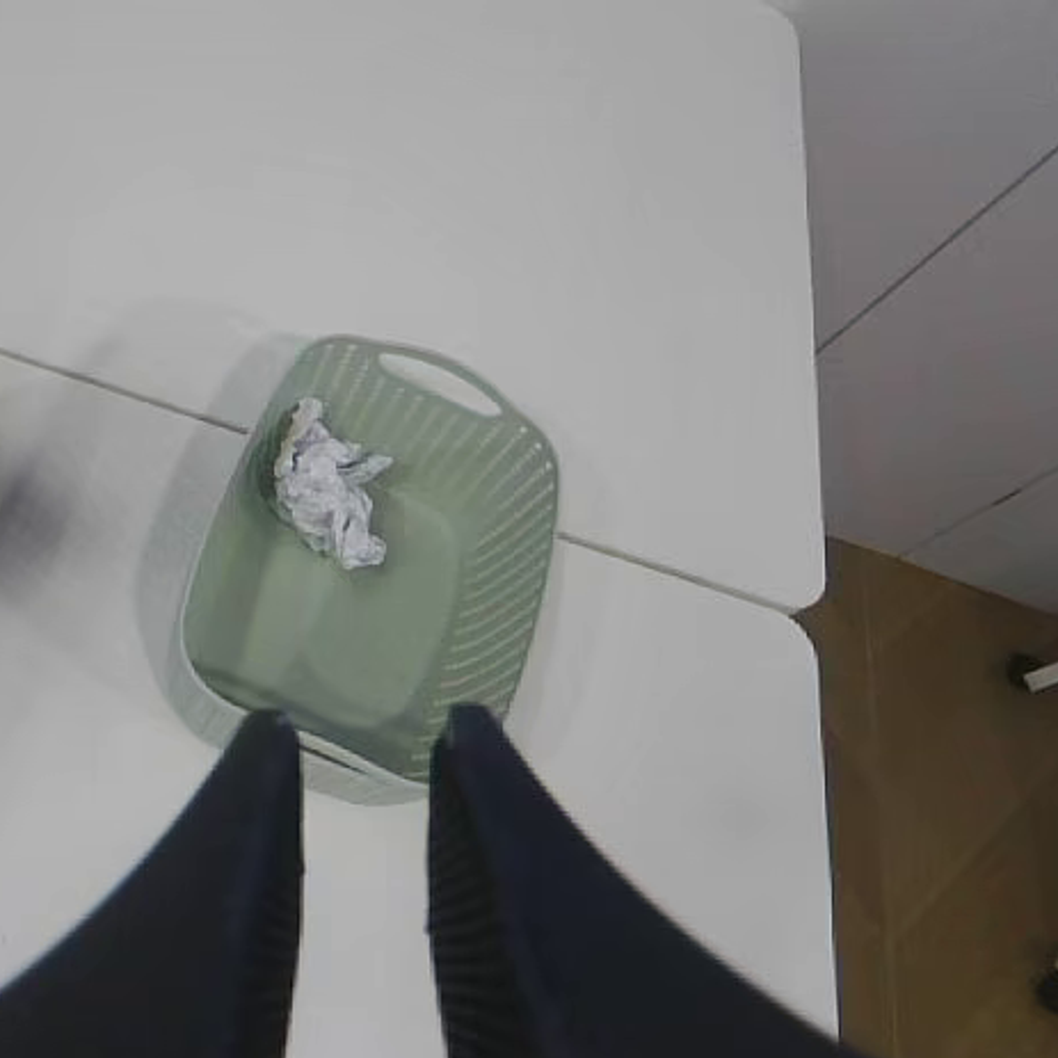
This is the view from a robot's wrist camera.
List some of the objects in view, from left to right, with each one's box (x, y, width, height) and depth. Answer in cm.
- green plastic basket: [176, 336, 382, 466]; 57.7 cm
- crumpled white plastic wrapper: [274, 398, 119, 171]; 55.7 cm

